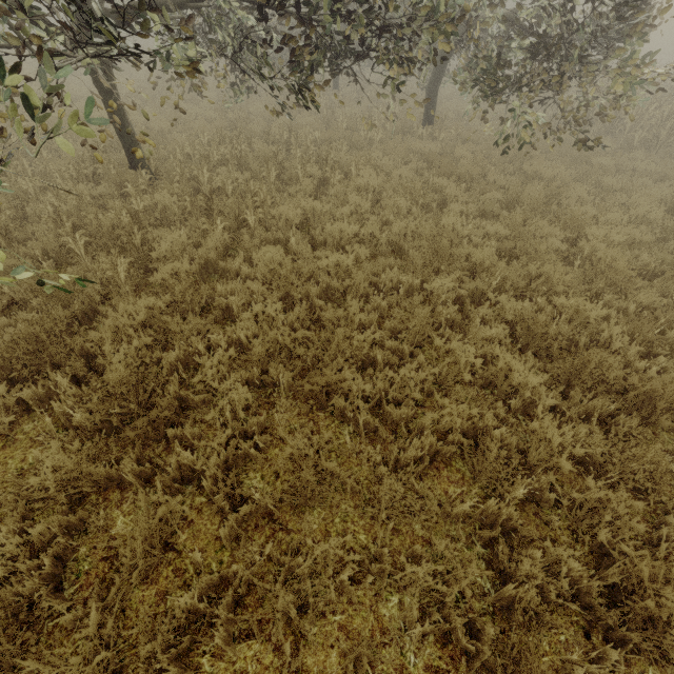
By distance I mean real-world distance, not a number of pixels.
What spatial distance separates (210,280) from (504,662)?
5.47 metres

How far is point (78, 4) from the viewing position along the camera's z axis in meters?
2.89

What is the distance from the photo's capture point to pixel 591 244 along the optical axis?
600cm

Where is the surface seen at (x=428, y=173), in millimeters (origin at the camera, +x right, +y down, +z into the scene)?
(2433, -4373, 9000)

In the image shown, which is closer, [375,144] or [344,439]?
[344,439]

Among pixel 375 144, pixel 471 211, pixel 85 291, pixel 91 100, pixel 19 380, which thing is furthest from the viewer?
pixel 375 144

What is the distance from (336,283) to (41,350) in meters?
3.53

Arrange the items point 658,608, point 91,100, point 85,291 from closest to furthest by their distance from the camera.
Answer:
point 658,608
point 91,100
point 85,291

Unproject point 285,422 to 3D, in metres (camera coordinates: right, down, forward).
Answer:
(-0.56, 0.94, 3.68)

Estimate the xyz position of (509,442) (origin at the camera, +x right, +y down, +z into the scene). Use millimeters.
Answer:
(1715, 1054, 3357)

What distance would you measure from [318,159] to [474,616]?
368 inches

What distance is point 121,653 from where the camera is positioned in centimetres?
231

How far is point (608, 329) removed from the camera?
14.4 ft

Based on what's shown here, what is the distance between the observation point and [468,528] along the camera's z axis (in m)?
3.02

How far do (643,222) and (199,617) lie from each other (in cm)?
1016

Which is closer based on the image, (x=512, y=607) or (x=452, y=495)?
(x=512, y=607)

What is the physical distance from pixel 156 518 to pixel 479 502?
2764mm

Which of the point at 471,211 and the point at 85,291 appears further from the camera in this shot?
the point at 471,211

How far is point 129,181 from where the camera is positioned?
6.88 m

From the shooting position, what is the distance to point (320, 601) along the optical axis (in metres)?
2.58

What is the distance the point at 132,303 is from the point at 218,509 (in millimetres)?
3109

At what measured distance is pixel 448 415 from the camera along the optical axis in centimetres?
340

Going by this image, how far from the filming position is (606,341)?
443cm
